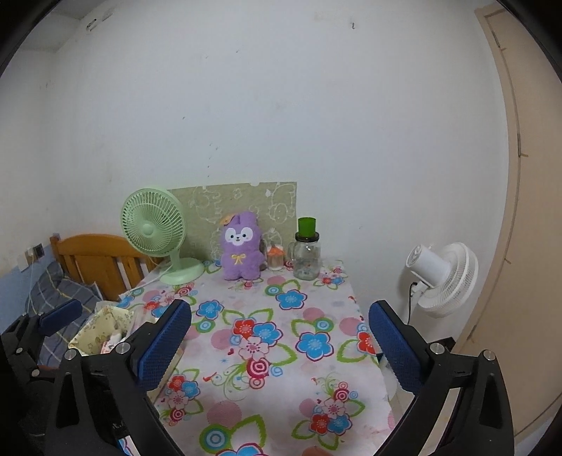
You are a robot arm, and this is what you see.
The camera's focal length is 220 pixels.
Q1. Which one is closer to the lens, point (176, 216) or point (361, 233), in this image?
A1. Point (176, 216).

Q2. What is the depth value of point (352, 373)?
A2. 33.6 centimetres.

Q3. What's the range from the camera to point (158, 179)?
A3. 70.7 centimetres.

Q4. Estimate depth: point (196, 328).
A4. 46.5 centimetres.

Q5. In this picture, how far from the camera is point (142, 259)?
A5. 82.8 centimetres.

